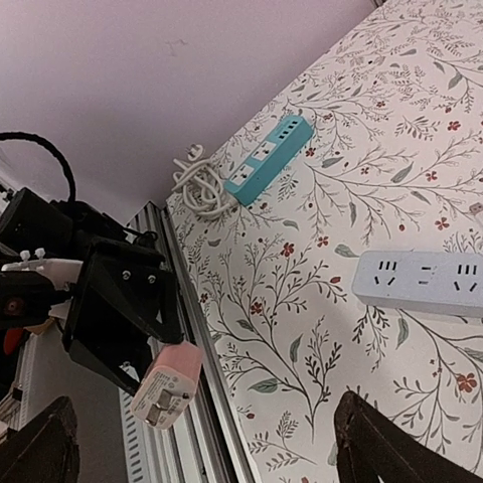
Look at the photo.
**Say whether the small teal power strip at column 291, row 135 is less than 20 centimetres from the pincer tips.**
no

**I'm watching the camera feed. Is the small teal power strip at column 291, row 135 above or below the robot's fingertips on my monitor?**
above

